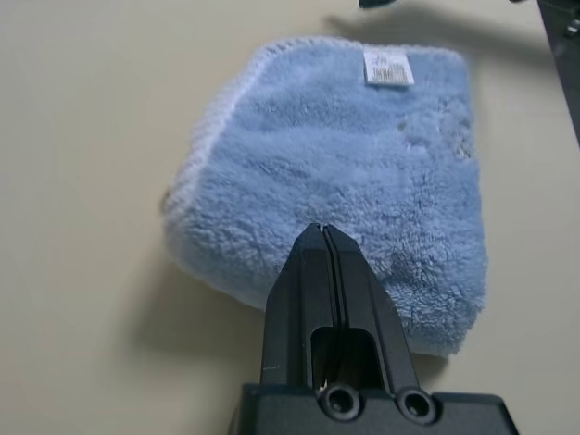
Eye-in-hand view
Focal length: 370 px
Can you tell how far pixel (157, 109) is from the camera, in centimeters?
About 20.5 centimeters from the camera.
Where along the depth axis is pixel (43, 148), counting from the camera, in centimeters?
I'd estimate 18.2 centimeters.
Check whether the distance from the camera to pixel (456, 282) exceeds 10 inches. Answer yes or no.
no
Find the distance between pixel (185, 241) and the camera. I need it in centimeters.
Roughly 13.3 centimeters.
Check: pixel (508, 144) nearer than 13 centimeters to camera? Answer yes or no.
no
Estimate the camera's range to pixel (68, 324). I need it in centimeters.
Around 13.9 centimeters.
